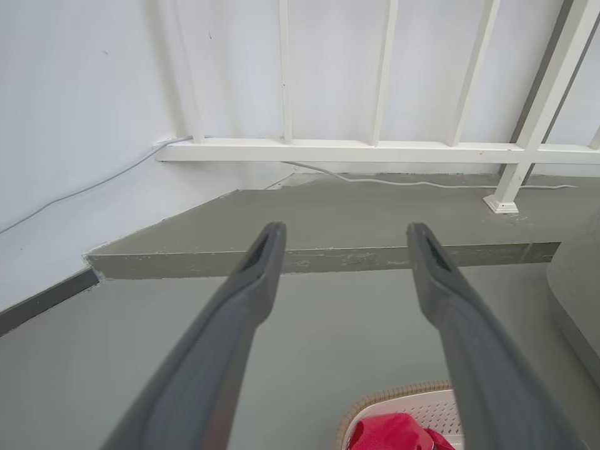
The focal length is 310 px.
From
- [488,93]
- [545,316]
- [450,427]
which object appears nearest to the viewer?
[450,427]

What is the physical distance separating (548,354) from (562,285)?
0.14 m

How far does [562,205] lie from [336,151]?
0.70 metres

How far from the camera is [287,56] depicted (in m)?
0.57

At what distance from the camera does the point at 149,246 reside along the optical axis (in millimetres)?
696

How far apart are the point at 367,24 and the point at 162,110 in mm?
524

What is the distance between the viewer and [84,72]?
519 millimetres

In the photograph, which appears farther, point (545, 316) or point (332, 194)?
point (332, 194)

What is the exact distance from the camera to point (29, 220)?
1.876 feet

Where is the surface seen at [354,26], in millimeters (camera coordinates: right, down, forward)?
(135, -494, 728)

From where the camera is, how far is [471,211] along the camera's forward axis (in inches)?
30.61

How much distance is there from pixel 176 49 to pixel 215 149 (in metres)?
0.20

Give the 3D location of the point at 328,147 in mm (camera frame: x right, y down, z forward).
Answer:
(63, -171, 667)

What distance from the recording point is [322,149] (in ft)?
2.19

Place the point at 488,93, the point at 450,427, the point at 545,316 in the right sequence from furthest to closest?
the point at 488,93, the point at 545,316, the point at 450,427

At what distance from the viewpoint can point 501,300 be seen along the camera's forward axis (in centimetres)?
63.8

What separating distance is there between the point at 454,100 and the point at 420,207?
34.6 cm

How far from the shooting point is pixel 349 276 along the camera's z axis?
71.0 cm

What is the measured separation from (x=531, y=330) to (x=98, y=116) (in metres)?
0.92

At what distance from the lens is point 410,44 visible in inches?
29.51

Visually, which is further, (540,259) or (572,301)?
(540,259)

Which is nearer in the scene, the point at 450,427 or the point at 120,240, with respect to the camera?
the point at 450,427

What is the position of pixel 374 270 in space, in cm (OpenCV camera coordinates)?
(17.7, 11.0, 72.0)
